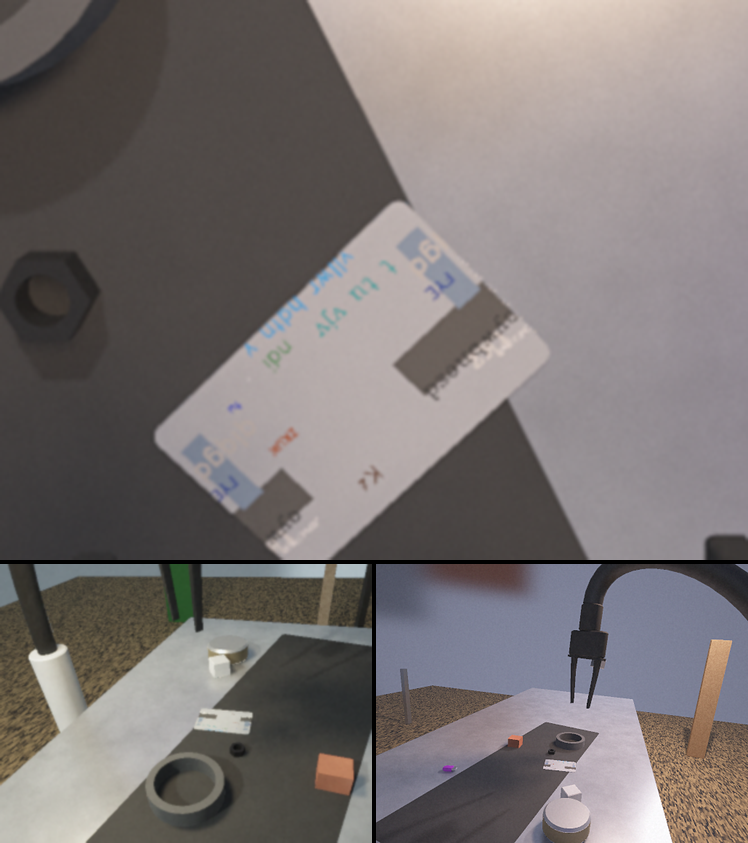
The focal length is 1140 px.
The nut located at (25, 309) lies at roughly 270mm from the camera.
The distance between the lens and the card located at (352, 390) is 278mm.
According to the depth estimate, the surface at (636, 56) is 258mm from the camera.
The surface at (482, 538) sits 288mm from the camera.
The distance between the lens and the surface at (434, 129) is 263mm.
